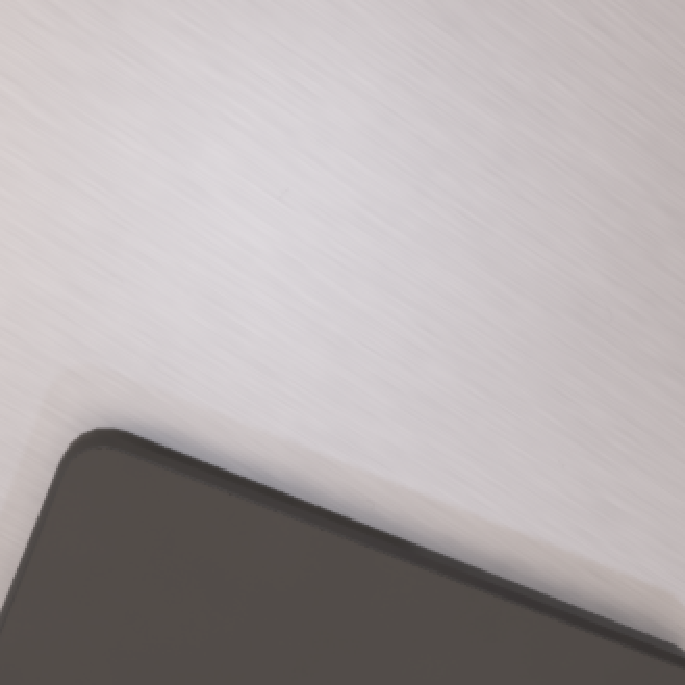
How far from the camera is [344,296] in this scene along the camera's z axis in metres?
0.188

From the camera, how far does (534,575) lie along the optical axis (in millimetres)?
211

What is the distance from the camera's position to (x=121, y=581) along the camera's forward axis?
0.633 ft

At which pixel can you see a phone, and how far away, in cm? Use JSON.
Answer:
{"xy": [344, 627], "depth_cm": 20.1}

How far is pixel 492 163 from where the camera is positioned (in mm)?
183

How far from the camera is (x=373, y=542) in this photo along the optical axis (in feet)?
0.645

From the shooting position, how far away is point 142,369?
188mm

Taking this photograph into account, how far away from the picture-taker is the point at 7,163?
0.173m

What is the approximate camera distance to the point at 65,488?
0.185 m
